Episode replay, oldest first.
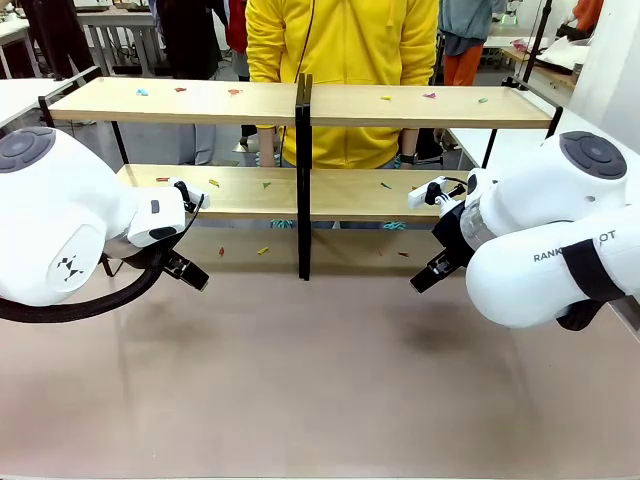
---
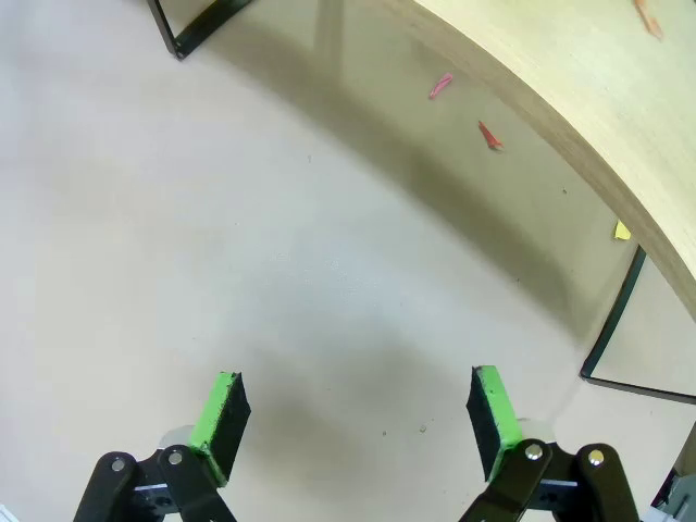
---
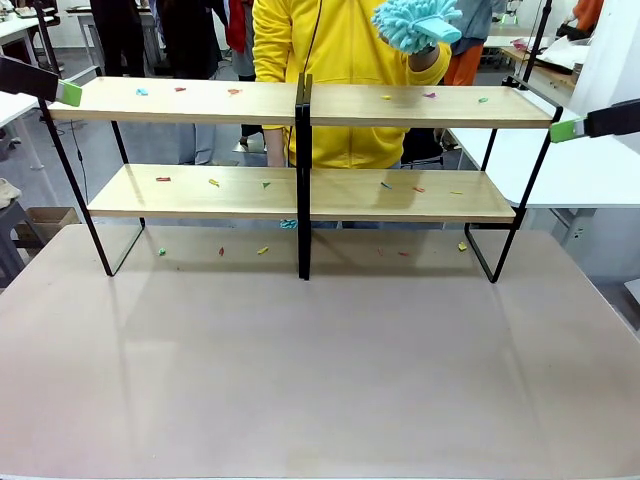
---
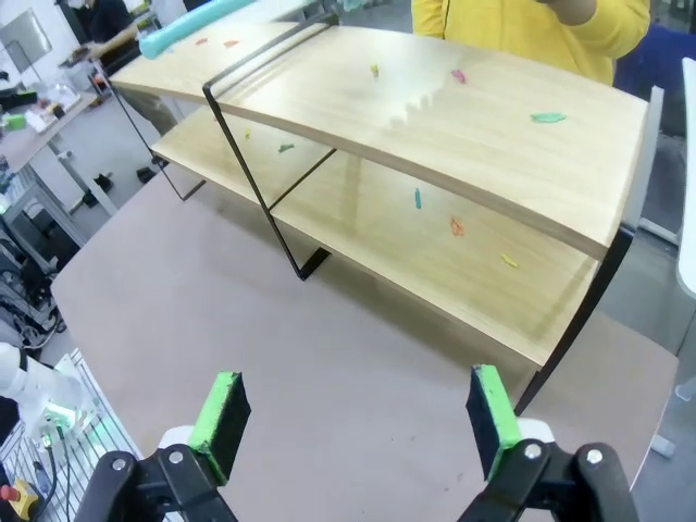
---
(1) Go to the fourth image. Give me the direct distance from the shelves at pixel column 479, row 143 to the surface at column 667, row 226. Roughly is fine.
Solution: That's roughly 1706 mm.
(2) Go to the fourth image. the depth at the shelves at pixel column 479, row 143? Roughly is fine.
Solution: Close to 259 mm.
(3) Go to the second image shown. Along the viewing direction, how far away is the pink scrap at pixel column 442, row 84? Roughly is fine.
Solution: The camera is 270 mm from the pink scrap at pixel column 442, row 84.
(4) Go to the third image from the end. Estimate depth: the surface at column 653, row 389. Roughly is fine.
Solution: Close to 262 mm.
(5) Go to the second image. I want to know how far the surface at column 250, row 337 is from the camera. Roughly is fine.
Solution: 237 mm.
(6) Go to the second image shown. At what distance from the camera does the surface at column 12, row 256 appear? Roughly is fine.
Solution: It's roughly 218 mm from the lens.
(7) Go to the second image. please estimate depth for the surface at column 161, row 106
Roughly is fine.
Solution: Its depth is about 243 mm.
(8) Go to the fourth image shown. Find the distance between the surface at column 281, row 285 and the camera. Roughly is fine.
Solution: Its depth is about 657 mm.
